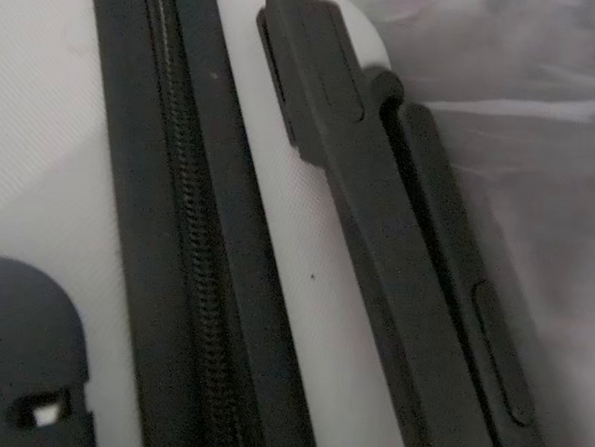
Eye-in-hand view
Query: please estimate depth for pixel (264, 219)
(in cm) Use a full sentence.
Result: Along the camera's viewing axis, pixel (264, 219) is 11.7 cm out.
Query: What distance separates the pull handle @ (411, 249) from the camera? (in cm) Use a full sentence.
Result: From the viewpoint of this photo, the pull handle @ (411, 249) is 12.3 cm away.
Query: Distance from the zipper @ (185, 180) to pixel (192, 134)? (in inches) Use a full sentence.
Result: distance from pixel (192, 134) to the zipper @ (185, 180) is roughly 0.5 in
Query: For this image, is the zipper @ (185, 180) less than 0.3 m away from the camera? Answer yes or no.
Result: Yes.
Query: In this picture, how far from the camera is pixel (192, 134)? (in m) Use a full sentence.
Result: The camera sees pixel (192, 134) at a depth of 0.115 m.
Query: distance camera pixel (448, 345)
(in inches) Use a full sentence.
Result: The z-distance from the camera to pixel (448, 345) is 4.7 in.
